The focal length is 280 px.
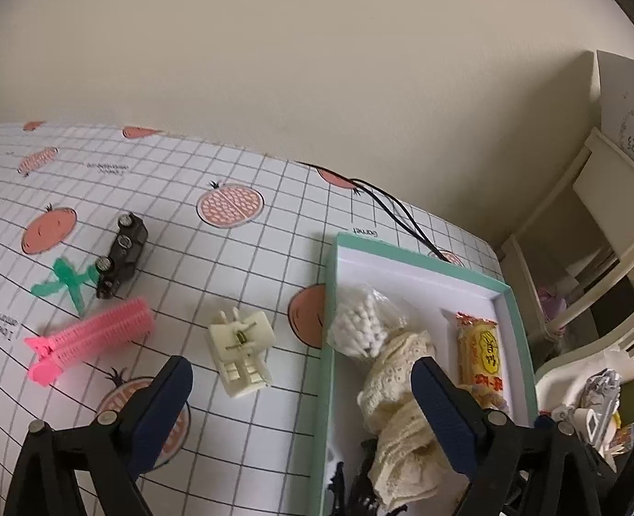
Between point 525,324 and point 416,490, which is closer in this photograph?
point 416,490

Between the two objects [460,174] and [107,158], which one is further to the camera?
[460,174]

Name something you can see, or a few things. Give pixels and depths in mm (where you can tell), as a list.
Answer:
- teal-rimmed white box (328, 333)
- black cable (397, 213)
- pink roller clip (90, 339): 131 mm
- black toy car (122, 255): 169 mm
- green clip (67, 282): 157 mm
- checked fruit-print cloth (232, 424): 150 mm

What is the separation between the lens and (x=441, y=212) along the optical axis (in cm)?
45.4

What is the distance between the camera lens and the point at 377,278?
26.0 cm

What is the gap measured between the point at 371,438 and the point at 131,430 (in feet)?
0.54

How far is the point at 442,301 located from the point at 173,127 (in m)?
0.46

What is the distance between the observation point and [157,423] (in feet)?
0.22

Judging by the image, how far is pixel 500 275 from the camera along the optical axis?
1.168 feet

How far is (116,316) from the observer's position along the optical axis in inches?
5.77

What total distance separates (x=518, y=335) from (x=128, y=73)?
656 mm

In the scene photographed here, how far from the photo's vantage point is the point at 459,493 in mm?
147

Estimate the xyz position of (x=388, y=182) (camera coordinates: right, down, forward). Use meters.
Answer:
(0.114, -0.121, 0.433)

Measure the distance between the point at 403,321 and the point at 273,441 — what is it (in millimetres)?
118

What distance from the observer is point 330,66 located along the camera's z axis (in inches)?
12.35

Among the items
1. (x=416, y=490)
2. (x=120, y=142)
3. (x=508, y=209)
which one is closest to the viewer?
(x=416, y=490)

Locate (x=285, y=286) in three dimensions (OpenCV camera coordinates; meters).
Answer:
(-0.026, 0.023, 0.230)

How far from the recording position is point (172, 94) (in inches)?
13.61
